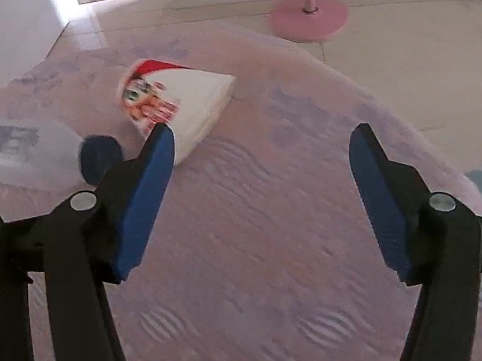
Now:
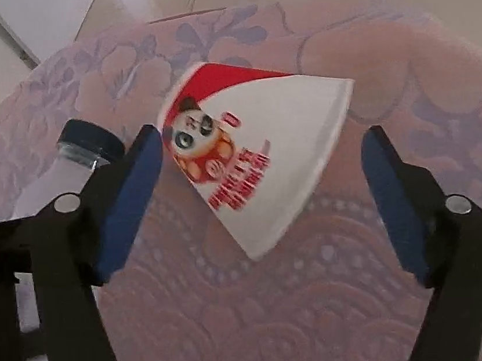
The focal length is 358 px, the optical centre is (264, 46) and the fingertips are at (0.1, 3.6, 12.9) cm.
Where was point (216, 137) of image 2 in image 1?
[150, 94]
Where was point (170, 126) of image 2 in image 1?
[125, 87]
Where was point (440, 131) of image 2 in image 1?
[284, 106]
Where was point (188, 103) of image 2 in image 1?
[137, 76]
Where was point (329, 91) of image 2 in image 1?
[219, 80]
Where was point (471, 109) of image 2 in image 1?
[306, 96]
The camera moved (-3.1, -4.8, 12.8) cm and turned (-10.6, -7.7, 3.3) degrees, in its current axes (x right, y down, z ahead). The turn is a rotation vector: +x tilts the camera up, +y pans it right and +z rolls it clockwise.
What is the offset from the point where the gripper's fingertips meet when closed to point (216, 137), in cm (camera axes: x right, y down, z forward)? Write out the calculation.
Same point in image 1: (150, 94)
Lens distortion: small
Without the rotation = (150, 94) rotated by (10.6, 7.7, -3.3) degrees = (203, 32)
Shift in y = 32 - 137 = -105 px
Pixels from centre = 32 - 46 = -14 px
Depth = (focal length * move down - pixels from centre * move ahead) / shift = (358 * (-4.8) - (-14) * 12.8) / (-105) = (-1718.4 - (-179.2)) / (-105) = -1539.2 / (-105) = 14.7 cm
Right of the camera ~ -2.1 cm
Down from the camera ~ 3.9 cm
Offset = (right, down, depth) - fingertips = (-2.1, 3.9, 14.7) - (0.1, 3.6, 12.9) = (-2.2, 0.3, 1.8) cm
Between the fingers? no
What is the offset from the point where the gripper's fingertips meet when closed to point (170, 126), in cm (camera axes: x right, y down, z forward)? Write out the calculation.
Same point in image 1: (125, 87)
Lens distortion: small
Without the rotation = (125, 87) rotated by (10.6, 7.7, -3.3) degrees = (179, 26)
Shift in y = 26 - 126 = -100 px
Pixels from centre = 26 - 46 = -20 px
Depth = (focal length * move down - pixels from centre * move ahead) / shift = (358 * (-4.8) - (-20) * 12.8) / (-100) = (-1718.4 - (-256)) / (-100) = -1462.4 / (-100) = 14.6 cm
Right of the camera ~ -4.0 cm
Down from the camera ~ 3.4 cm
Offset = (right, down, depth) - fingertips = (-4.0, 3.4, 14.6) - (0.1, 3.6, 12.9) = (-4.1, -0.2, 1.7) cm
Between the fingers? no
